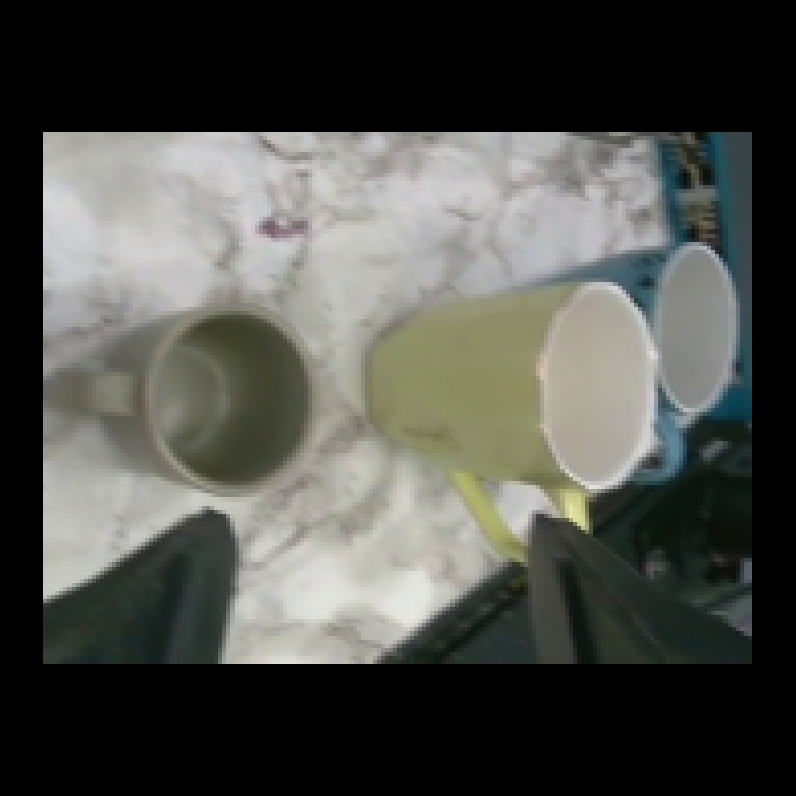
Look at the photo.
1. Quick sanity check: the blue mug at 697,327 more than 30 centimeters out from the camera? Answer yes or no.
yes
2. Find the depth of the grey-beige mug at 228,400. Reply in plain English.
32 centimeters or so.
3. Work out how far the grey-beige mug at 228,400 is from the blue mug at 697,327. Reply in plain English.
25 centimeters
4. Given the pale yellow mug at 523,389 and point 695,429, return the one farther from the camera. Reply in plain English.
That's point 695,429.
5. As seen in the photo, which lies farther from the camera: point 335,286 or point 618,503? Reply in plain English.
My answer is point 618,503.
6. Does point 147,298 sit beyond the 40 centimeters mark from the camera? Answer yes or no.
no
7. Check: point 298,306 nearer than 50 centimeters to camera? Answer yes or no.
yes
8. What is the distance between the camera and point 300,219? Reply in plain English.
Approximately 36 centimeters.
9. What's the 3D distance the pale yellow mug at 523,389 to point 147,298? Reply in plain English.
About 15 centimeters, straight-line.
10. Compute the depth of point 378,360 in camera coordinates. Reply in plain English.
The depth is 38 centimeters.
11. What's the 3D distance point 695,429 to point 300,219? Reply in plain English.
That's roughly 37 centimeters.
